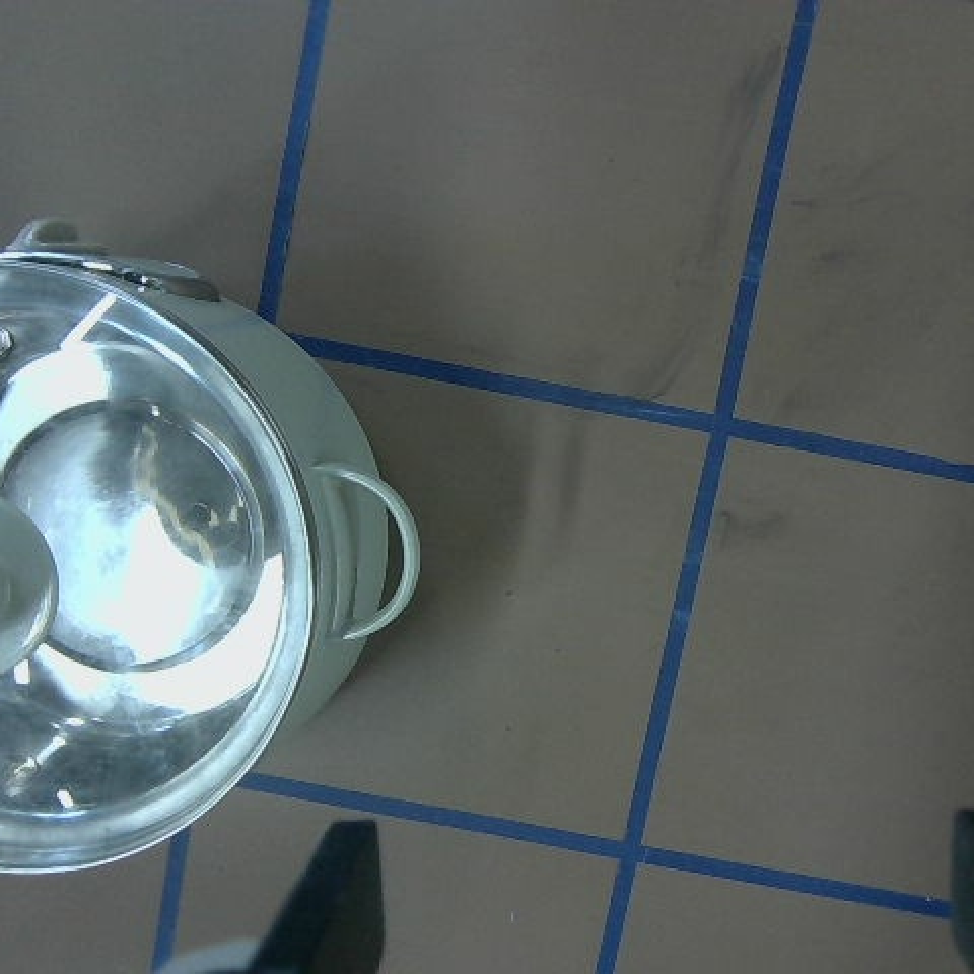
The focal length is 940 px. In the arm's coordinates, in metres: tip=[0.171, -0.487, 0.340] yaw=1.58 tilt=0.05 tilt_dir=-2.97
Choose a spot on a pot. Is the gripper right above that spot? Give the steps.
Pot: pixel (167, 508)
Spot straight below the gripper: (619, 568)
Offset right in the picture ≈ -0.200 m
Offset up in the picture ≈ 0.041 m
Picture right, in the arm's axes = (cos(yaw), sin(yaw)) = (cos(1.58), sin(1.58)) = (-0.009, 1.000)
Picture up, in the arm's axes = (-sin(yaw), cos(yaw)) = (-1.000, -0.009)
Move = offset right × picture right + offset up × picture up = -0.200 × (-0.009, 1.000) + 0.041 × (-1.000, -0.009) = (-0.039, -0.200) m
New position = tip + move = (0.171, -0.487) + (-0.039, -0.200) = (0.132, -0.687) m
Distance to move = √((-0.039)² + (-0.200)²) = 0.204 m
Lined up (within 0.02 m)? 0.204 ≥ 0.02, so no
